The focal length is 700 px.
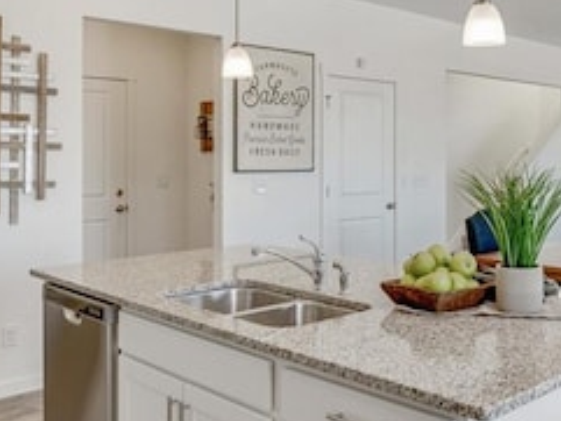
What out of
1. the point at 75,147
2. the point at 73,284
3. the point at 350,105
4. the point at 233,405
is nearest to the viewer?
the point at 233,405

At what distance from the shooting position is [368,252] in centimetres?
579

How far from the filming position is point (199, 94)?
6.28 metres

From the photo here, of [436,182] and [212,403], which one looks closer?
[212,403]

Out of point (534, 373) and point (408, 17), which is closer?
point (534, 373)

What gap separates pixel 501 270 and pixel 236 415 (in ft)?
2.74

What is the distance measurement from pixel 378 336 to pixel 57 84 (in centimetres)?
295

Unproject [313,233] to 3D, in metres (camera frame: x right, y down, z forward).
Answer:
(0.27, 0.16, 5.34)

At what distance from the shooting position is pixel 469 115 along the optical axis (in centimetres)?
817

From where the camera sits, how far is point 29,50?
4.04 meters

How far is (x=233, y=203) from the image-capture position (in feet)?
16.0

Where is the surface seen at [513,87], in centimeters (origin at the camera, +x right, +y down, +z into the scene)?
(298, -157, 854)

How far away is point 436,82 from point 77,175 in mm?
3236

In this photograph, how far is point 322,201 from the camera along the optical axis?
5.37 meters

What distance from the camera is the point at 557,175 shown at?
7.92 metres

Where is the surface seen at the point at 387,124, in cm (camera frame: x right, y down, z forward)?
(91, -72, 575)

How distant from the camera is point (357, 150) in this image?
558cm

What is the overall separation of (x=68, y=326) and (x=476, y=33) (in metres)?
1.81

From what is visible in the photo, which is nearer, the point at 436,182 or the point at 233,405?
the point at 233,405

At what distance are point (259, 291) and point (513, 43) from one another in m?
5.29

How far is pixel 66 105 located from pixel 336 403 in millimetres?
3060

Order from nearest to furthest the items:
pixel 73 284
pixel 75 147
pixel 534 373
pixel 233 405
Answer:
pixel 534 373 < pixel 233 405 < pixel 73 284 < pixel 75 147

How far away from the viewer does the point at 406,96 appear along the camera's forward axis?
5853 mm
